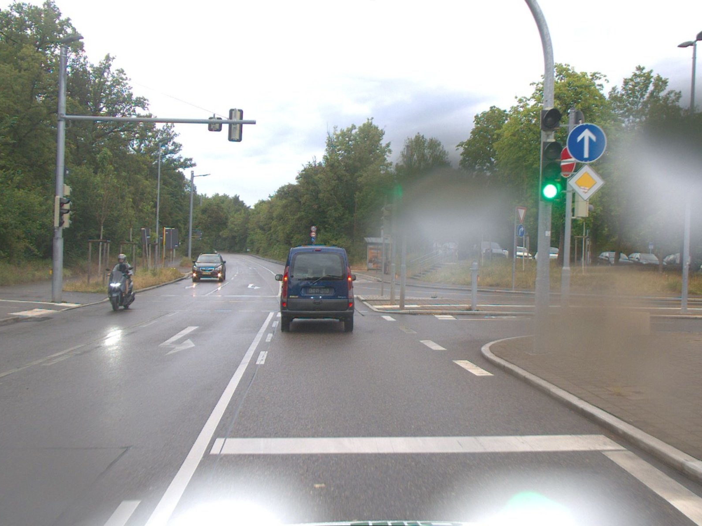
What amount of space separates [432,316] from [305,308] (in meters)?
5.51

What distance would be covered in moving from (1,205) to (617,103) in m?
34.6

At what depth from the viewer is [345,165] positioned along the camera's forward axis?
3112 inches

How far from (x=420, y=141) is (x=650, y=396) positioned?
237ft

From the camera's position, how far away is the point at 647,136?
33.5 meters

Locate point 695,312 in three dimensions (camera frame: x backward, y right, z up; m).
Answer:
(-20.98, 10.31, -1.41)

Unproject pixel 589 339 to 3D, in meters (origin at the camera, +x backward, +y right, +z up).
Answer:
(-12.70, 4.31, -1.33)

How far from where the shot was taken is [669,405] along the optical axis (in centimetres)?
685

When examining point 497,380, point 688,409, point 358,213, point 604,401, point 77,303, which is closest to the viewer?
point 688,409

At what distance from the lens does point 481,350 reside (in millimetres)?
12234

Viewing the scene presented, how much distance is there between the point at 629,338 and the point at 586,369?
162 inches

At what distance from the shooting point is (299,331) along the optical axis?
15.4 metres

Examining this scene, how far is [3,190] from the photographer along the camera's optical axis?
35.8 m

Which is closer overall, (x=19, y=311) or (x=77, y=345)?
(x=77, y=345)

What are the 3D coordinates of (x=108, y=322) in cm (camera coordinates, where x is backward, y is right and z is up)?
(-1707, -578, -136)

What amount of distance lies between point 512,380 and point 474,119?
42.1 metres

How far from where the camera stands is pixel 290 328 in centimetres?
1483

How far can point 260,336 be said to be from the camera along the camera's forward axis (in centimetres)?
1441

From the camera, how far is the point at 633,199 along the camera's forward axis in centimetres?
4175

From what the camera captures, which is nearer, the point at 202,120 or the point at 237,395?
the point at 237,395

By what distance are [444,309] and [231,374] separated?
12.0 metres

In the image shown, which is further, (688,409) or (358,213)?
(358,213)

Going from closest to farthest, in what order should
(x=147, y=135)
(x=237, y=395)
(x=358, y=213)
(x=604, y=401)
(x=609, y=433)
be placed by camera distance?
(x=609, y=433) < (x=604, y=401) < (x=237, y=395) < (x=147, y=135) < (x=358, y=213)
